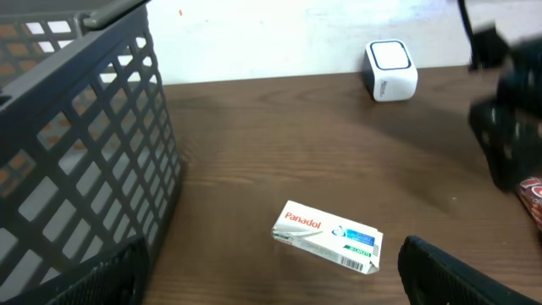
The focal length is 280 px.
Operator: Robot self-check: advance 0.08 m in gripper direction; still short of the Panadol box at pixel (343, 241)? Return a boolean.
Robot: True
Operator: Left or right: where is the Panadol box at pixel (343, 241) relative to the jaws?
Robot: Right.
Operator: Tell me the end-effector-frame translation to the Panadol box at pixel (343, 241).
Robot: 0.083 m right, then 0.167 m down, then 0.178 m forward.
